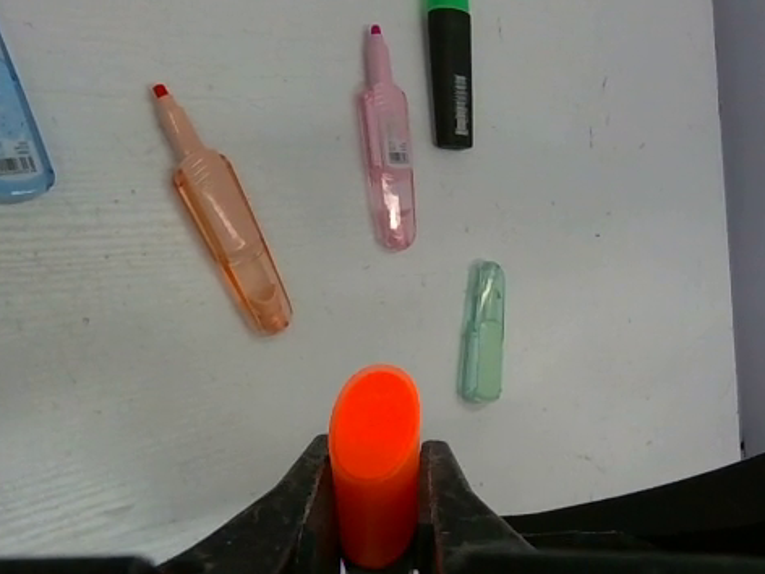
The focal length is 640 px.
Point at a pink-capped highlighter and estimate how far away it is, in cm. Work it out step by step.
Pixel: (381, 106)
Endpoints: (375, 25), (397, 250)
Size in pixels = sqrt((397 - 375)^2 + (250 - 25)^2) = 226 px
Real size: about 11.8 cm
Distance = focal length * real size / size in pixels = 640 * 11.8 / 226 = 33.4 cm
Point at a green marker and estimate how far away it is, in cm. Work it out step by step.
Pixel: (449, 65)
Endpoints: (430, 67), (471, 66)
Size in pixels = sqrt((471 - 430)^2 + (67 - 66)^2) = 41 px
Real size: about 2.4 cm
Distance = focal length * real size / size in pixels = 640 * 2.4 / 41 = 37.5 cm
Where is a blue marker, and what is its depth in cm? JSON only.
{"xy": [4, 148], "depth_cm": 23.1}
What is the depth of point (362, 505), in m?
0.112
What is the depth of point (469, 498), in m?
0.104
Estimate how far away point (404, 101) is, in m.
0.340
